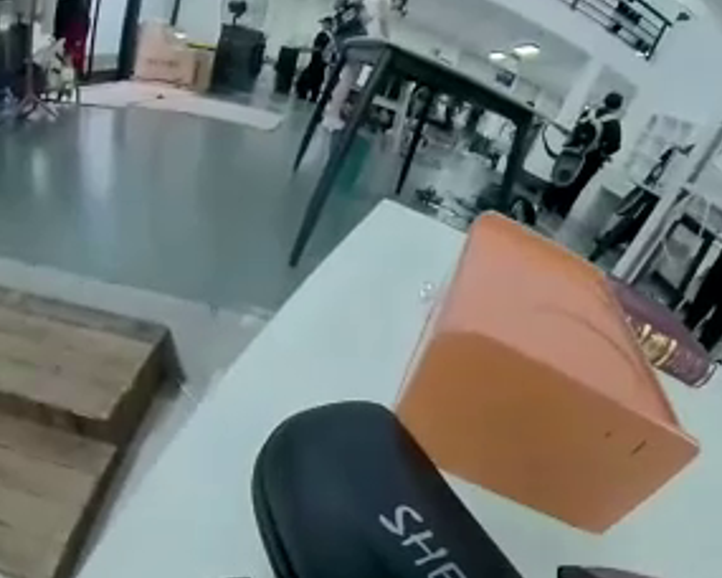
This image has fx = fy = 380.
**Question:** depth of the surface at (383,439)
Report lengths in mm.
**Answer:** Around 122mm.

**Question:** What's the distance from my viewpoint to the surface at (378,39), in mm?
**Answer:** Depth: 1081mm.

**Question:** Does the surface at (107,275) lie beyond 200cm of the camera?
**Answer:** no

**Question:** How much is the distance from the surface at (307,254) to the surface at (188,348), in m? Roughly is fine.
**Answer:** Somewhere around 0.55m.

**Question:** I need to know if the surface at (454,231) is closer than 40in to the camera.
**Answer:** yes

